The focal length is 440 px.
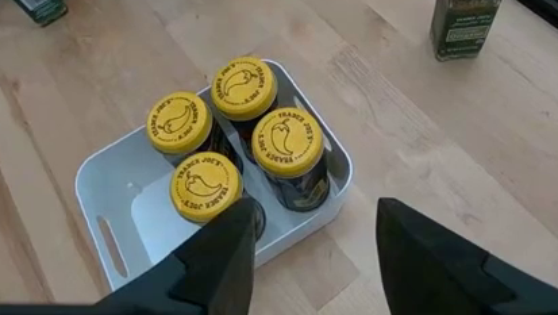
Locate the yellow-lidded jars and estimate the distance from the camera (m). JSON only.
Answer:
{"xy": [242, 91], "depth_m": 0.318}

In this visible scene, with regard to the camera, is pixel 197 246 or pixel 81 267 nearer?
pixel 197 246

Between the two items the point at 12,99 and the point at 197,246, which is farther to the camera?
the point at 12,99

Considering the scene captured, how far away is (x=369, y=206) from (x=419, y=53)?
0.166 m

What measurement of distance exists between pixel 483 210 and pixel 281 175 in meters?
0.186

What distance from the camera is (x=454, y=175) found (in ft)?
1.263

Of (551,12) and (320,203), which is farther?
(551,12)

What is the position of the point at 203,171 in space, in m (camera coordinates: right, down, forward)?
(-0.052, 0.009, 0.299)

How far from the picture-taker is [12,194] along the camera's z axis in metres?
0.450

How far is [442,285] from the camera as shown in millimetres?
72

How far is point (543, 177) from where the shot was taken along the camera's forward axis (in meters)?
0.371

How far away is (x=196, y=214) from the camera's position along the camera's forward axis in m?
0.289

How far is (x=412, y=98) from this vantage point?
1.374 feet

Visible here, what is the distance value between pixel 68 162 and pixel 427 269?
44.9 centimetres

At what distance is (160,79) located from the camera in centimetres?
47.5

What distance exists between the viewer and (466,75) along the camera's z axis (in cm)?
41.8

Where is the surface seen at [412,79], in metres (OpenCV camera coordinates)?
(0.131, -0.077, 0.426)

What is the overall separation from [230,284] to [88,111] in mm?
454
